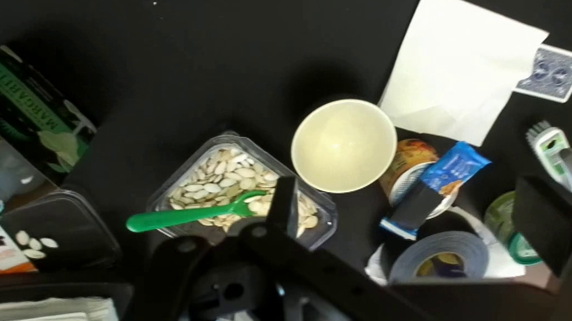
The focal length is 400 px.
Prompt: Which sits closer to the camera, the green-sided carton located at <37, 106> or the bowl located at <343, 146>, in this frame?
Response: The green-sided carton

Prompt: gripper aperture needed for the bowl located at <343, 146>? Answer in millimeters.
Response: 115 mm

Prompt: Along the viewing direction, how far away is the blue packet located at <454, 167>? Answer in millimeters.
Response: 467 mm

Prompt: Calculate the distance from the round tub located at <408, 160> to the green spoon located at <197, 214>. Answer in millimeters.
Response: 244 mm

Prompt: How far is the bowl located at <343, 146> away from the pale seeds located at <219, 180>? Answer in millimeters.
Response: 143 mm

